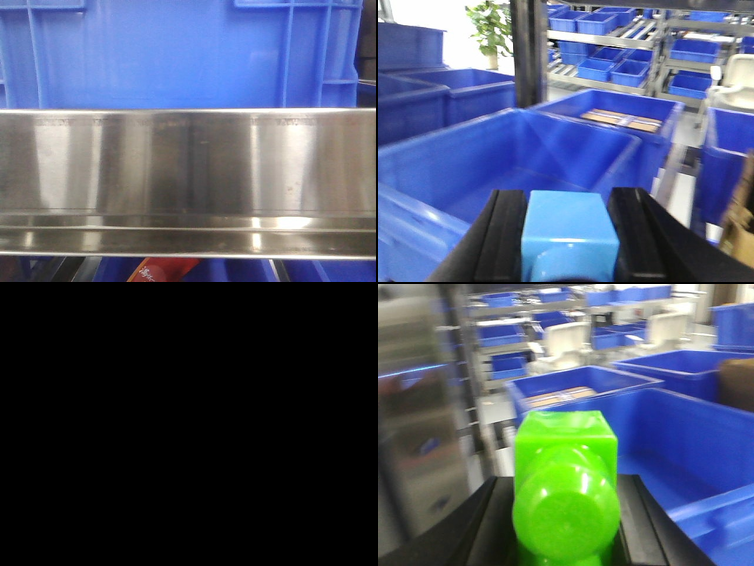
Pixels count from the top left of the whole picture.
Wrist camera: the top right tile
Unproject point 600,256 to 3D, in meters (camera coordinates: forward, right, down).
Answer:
(0.086, 0.011, 0.037)

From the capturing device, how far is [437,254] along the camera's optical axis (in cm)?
32.5

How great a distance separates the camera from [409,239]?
32.6 centimetres

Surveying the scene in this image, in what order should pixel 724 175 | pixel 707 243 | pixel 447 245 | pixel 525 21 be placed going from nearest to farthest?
pixel 707 243, pixel 447 245, pixel 724 175, pixel 525 21

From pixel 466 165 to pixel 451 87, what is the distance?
72.8 centimetres

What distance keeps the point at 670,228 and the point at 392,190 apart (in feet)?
1.102

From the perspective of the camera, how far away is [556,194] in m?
0.111

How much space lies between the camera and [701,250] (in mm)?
78

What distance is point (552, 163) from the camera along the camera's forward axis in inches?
28.39

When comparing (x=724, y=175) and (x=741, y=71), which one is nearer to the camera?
(x=724, y=175)

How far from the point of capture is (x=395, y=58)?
1.124m

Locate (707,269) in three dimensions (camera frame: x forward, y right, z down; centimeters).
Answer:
(6.9, 3.4, 3.2)

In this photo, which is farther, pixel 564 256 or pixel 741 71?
pixel 741 71

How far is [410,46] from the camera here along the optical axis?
1.156m

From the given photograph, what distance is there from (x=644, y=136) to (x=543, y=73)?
0.488 metres

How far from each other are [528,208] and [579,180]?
603mm

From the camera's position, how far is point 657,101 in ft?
3.424
